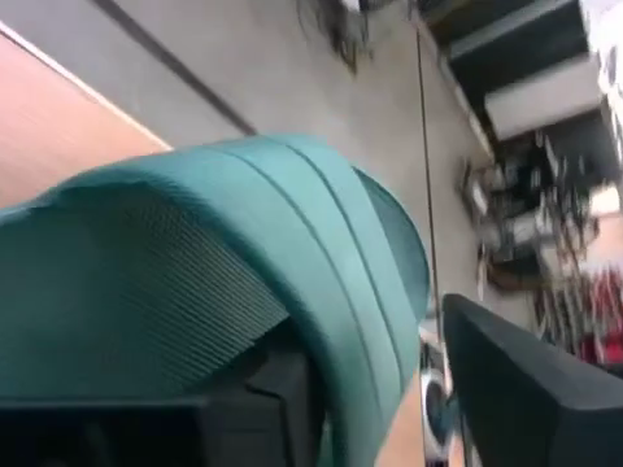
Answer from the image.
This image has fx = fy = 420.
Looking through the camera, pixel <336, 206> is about 93mm away.
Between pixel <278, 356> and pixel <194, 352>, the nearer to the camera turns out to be pixel <278, 356>.
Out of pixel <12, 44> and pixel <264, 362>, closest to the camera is pixel <264, 362>.
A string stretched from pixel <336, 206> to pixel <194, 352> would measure 54mm.
